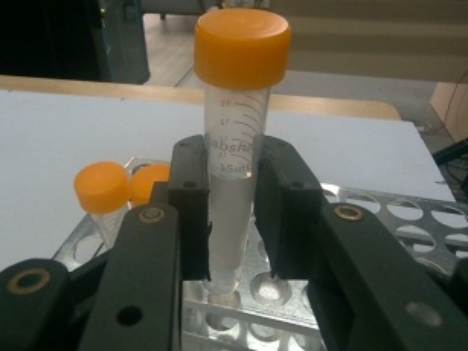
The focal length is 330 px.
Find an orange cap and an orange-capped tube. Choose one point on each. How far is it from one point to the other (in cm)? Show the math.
Orange cap: at (241, 43), depth ≈ 5.8 cm
Orange-capped tube: at (151, 173), depth ≈ 12.7 cm
Difference in the image plane ≈ 3.6 cm
Depth difference = 12.7 − 5.8 = 6.9 cm
Distance = √(difference in the image plane² + depth difference²) = √(3.6² + 6.9²) = 7.8 cm
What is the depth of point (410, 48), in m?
1.343
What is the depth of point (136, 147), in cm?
38.9
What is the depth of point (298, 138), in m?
0.395
